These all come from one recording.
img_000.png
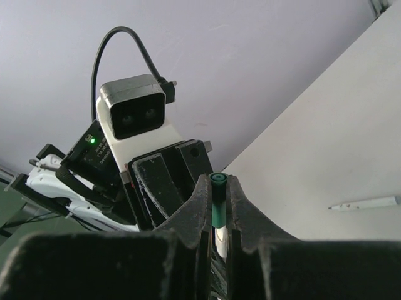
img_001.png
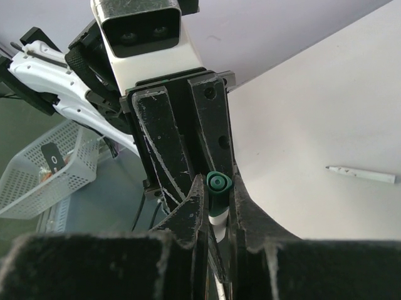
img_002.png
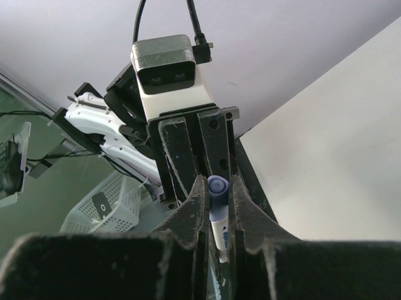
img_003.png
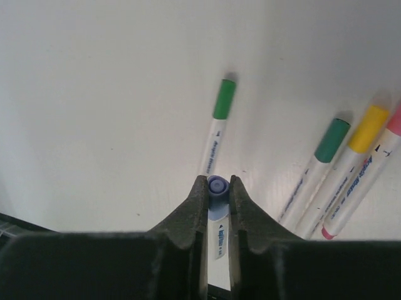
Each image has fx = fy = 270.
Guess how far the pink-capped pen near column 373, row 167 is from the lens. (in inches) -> 6.5
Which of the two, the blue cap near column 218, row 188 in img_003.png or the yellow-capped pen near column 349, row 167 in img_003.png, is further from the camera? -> yellow-capped pen
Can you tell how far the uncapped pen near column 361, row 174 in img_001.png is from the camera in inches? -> 16.1
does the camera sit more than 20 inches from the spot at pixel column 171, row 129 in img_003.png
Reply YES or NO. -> NO
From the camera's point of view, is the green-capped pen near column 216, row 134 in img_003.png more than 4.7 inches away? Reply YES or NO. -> YES
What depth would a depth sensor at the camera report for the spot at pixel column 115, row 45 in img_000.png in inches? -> 25.2
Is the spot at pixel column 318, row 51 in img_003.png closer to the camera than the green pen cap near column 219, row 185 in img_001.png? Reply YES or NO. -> NO
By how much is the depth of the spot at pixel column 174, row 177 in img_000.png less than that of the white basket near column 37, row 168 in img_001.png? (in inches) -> 29.8
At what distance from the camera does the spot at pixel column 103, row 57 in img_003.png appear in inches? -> 10.9
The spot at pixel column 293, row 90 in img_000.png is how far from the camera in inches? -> 30.6
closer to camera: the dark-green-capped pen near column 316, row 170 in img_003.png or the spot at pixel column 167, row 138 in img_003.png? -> dark-green-capped pen near column 316, row 170 in img_003.png
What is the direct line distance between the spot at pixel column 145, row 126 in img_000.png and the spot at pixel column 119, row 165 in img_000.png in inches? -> 1.4
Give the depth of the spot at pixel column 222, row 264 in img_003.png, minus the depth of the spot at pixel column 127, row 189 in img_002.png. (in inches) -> -22.7
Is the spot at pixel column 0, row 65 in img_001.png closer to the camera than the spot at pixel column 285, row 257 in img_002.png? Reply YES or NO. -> NO
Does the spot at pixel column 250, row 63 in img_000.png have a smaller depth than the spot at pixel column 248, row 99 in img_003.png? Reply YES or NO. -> NO
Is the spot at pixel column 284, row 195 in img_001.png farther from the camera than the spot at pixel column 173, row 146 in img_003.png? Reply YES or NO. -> YES
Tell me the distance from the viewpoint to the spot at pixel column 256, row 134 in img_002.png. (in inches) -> 28.1
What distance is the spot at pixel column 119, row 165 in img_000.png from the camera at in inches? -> 8.5
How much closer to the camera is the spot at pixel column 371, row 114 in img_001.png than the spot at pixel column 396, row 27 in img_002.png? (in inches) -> 4.8
